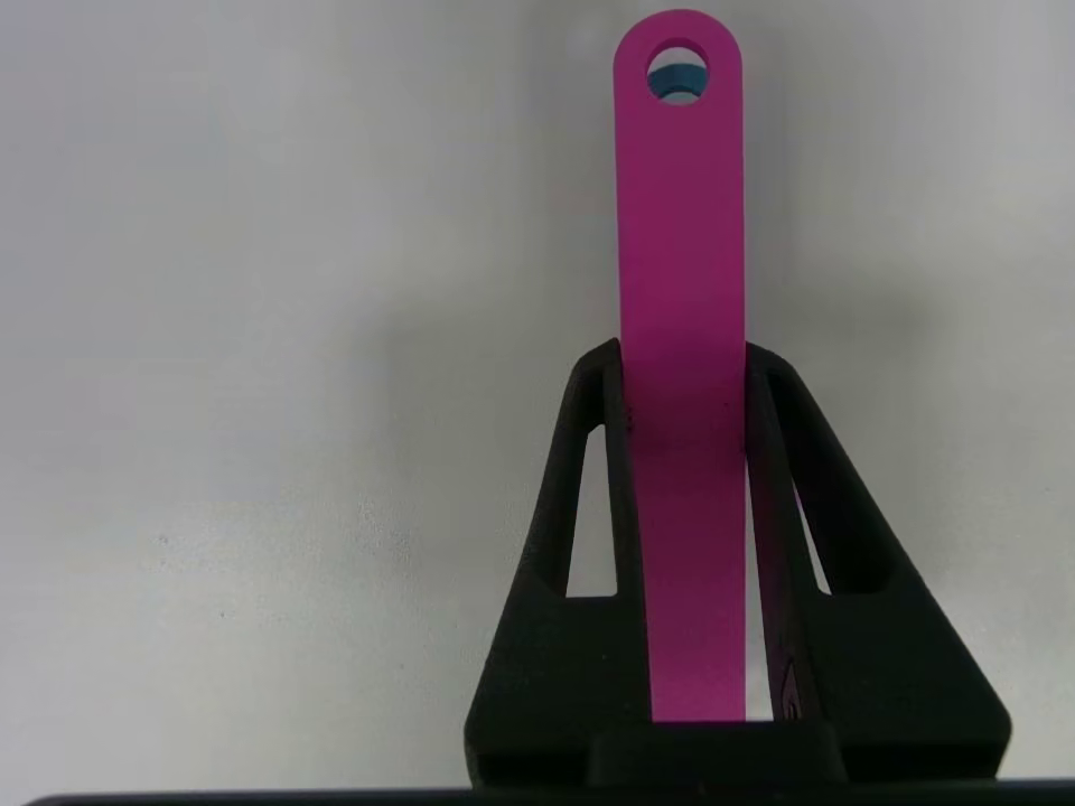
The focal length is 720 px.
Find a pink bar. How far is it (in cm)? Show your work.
Position in the image: (681, 280)
Endpoints: (623, 368), (745, 364)
Apparent size = sqrt((745 - 623)**2 + (368 - 364)**2) = 122 px
Physical size ~ 1.9 cm
Distance = focal length * physical size / apparent size = 720 * 1.9 / 122 = 11.2 cm
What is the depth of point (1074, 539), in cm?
14.0
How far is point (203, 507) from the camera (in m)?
0.14
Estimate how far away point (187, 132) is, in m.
0.13
